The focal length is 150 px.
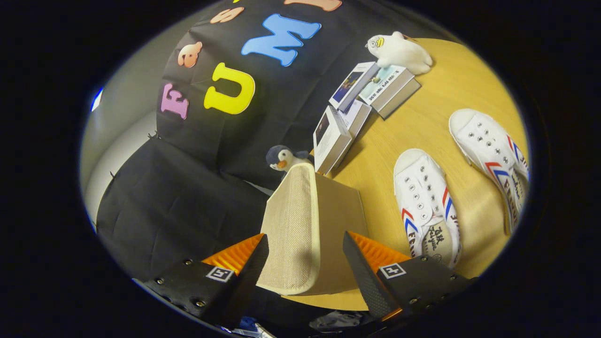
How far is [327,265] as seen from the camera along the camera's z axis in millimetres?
162

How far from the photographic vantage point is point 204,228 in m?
0.713

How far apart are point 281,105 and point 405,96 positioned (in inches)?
24.37

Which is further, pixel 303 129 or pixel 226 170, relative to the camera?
pixel 226 170

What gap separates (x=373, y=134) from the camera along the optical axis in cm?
38.6

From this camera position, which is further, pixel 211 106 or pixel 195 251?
pixel 211 106

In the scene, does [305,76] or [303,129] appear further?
[303,129]

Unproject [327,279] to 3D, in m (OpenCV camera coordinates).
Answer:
(0.029, 0.148, 0.148)

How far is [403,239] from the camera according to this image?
20.1cm

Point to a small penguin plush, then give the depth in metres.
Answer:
(281, 158), 0.541 metres

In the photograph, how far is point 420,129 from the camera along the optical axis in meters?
0.235

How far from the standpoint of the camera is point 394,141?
30.3 centimetres

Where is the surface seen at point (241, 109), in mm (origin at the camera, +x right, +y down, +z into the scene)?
(-356, -422, 744)

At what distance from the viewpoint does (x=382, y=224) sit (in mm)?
260

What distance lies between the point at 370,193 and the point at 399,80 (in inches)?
12.96

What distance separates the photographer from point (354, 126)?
15.92 inches

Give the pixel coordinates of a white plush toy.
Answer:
[401,51]

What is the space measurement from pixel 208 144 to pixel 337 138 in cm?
93.8

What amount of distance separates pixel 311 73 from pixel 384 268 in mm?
817

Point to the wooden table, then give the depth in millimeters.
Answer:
(375, 141), 368 millimeters
